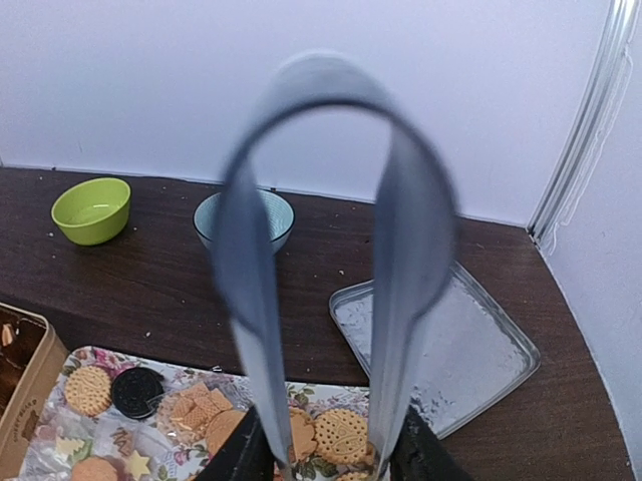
**The tan cookie near 87,388 is fixed in place; which horizontal direction should the pale blue bowl near 279,210 be shifted to reach it?**
Left

**Given the fingertips' 34 centimeters straight-line range, does the brown cookie near 224,425 lie out of range? (yes/no)**
No

**The pale blue bowl near 279,210 is the goal: which vertical direction on screen gets the tan cookie near 87,388 there?**
Up

**Answer farther or closer: relative to the camera, which way must the brown cookie near 224,425 move to reach the pale blue bowl near 279,210?**
Farther

**With respect to the pale blue bowl near 279,210, where is the tan cookie near 87,388 in depth from the camera: farther or closer?**
Closer

